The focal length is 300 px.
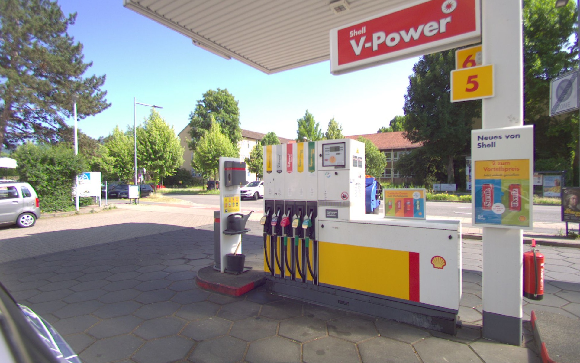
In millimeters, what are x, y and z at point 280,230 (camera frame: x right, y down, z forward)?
(-153, 1500, 9392)

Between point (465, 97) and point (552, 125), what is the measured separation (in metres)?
46.2

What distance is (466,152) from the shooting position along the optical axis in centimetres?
4102

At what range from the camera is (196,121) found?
61.6 m

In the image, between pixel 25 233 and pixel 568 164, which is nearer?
pixel 25 233

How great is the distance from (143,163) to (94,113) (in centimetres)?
771

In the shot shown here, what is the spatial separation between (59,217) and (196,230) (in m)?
8.61

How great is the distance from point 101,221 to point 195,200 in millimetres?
16501

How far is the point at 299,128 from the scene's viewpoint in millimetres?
56869

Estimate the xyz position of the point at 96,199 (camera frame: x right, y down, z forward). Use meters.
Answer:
(-11.77, 1.17, 18.74)

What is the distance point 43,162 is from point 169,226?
7793mm

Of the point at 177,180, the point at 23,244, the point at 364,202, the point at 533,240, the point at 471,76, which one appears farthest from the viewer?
the point at 177,180

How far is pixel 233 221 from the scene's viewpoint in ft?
37.3

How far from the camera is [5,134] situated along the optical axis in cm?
2027

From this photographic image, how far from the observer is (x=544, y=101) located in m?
30.4

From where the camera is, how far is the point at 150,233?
9084mm

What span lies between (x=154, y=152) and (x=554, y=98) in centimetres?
4074

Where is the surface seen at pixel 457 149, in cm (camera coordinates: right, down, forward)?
(2071, -358, 3620)

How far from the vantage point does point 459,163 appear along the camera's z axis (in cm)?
4124

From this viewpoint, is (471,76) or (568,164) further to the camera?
(568,164)

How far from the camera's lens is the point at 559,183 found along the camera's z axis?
26.6m

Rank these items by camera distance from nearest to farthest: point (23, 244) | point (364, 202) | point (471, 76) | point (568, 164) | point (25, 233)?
point (471, 76)
point (364, 202)
point (23, 244)
point (25, 233)
point (568, 164)

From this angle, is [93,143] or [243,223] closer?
[243,223]
